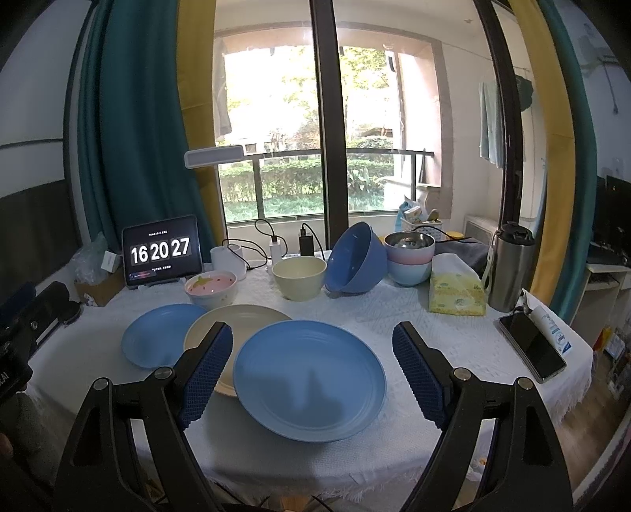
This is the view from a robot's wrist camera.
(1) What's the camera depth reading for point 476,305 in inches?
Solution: Roughly 15 in
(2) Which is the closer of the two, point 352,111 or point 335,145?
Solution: Point 335,145
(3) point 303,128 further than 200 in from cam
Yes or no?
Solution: No
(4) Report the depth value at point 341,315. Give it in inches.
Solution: Roughly 18 in
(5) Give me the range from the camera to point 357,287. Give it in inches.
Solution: Roughly 19 in
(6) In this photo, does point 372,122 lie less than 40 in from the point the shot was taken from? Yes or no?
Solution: No
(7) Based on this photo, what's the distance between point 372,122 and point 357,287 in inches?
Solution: Roughly 86 in
